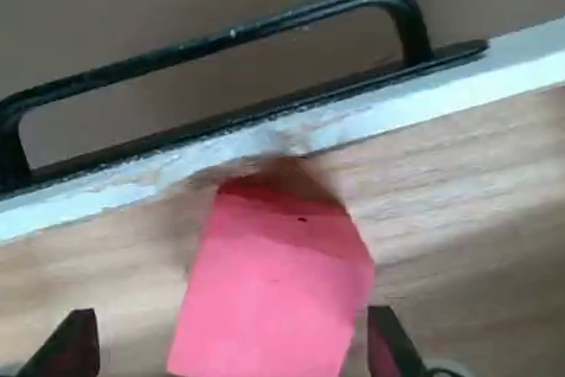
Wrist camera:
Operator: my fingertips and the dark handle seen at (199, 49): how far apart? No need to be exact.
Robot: About 9 cm.
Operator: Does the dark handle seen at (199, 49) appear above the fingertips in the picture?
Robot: Yes.
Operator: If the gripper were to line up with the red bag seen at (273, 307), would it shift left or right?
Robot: Right.
